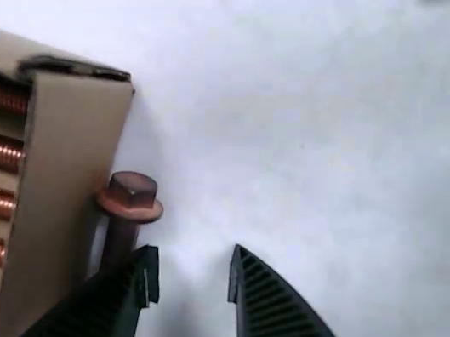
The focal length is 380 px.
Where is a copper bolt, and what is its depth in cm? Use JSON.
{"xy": [125, 213], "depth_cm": 11.5}
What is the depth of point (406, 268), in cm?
11.7
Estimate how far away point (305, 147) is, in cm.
11.5
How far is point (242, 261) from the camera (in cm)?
11.9
